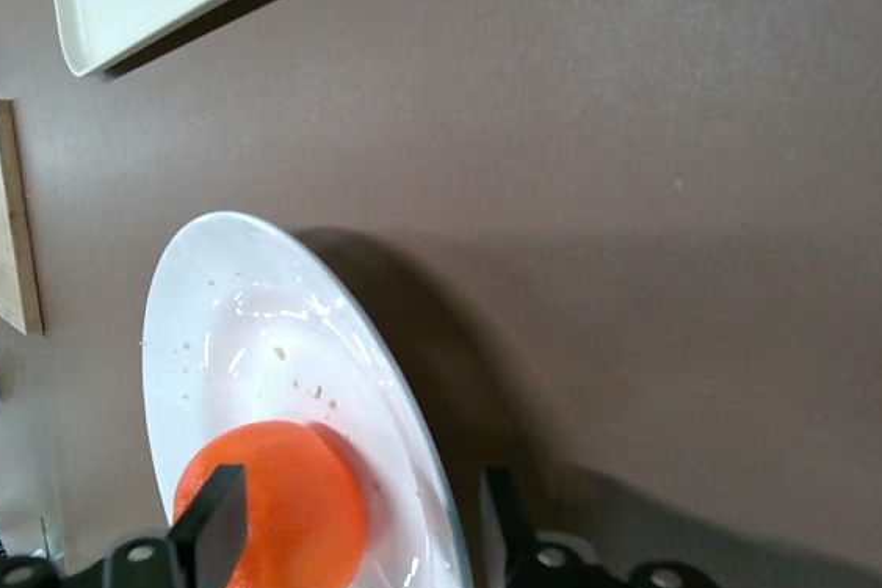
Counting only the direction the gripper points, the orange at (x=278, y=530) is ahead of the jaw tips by 1.0 in.
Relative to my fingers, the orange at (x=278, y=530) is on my left.
